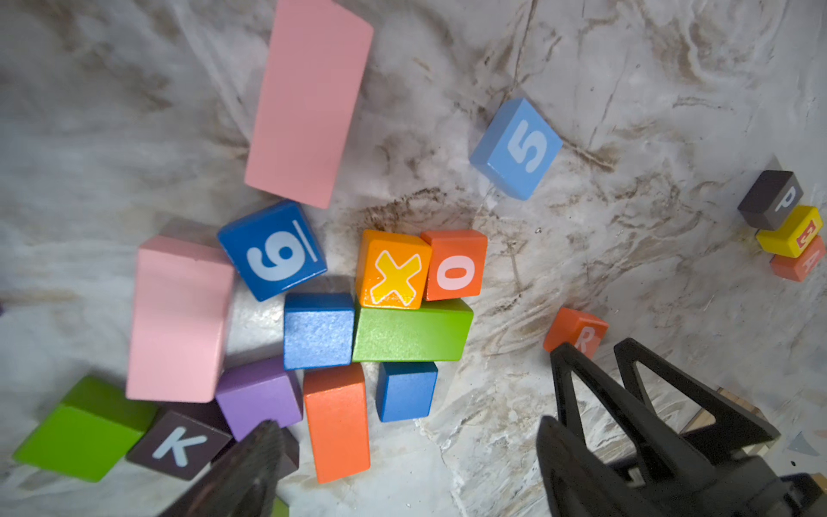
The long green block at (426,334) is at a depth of 14 cm.
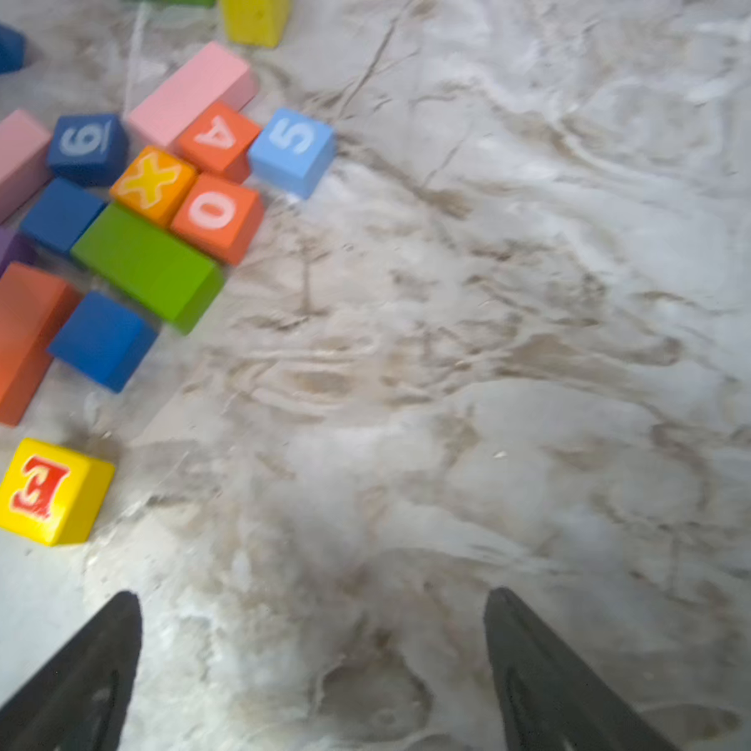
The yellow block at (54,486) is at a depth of 15 cm.
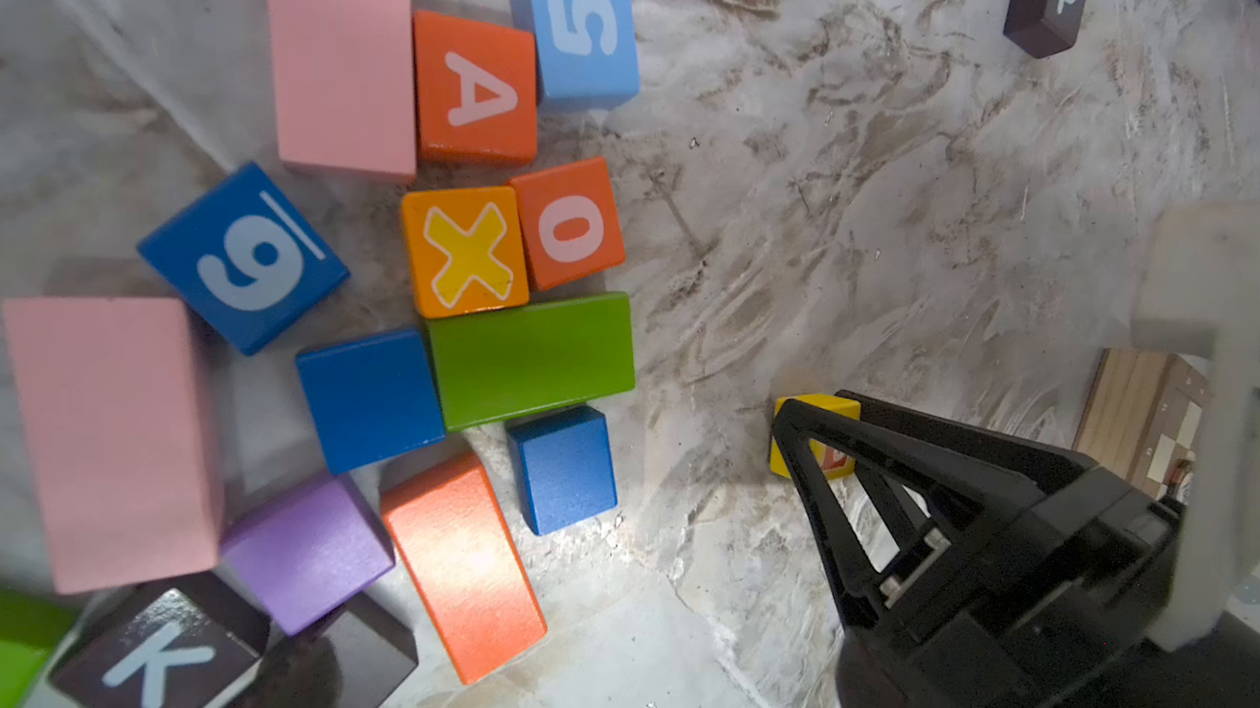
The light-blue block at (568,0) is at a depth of 13 cm.
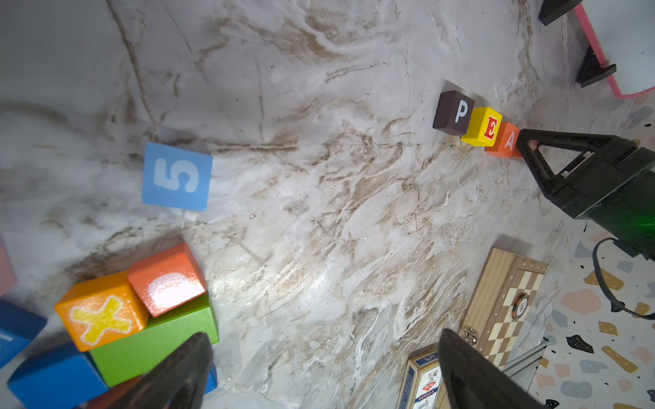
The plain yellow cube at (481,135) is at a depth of 22 cm.
